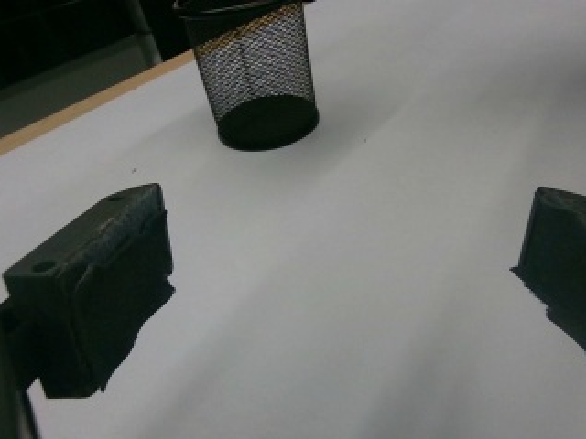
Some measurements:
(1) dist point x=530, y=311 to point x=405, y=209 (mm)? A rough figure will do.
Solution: 84 millimetres.
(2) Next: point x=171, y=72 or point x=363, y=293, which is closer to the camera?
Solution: Point x=363, y=293.
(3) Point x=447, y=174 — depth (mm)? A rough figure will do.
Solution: 239 millimetres.
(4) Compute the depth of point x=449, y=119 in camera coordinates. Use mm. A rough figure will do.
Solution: 288 millimetres.
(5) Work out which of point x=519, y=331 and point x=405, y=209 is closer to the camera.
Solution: Point x=519, y=331.
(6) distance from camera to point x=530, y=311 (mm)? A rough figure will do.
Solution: 160 millimetres.
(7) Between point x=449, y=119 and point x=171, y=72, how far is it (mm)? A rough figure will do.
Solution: 332 millimetres.
